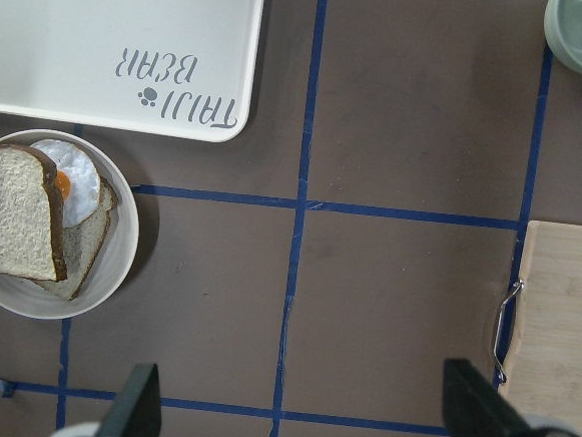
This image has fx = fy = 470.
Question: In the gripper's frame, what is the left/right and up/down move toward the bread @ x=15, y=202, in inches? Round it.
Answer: 10 in left; 1 in up.

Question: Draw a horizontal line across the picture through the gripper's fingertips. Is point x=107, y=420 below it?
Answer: Yes.

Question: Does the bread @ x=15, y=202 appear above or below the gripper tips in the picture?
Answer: Above.

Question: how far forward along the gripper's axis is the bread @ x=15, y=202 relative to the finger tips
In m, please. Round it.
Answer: 0.31 m.

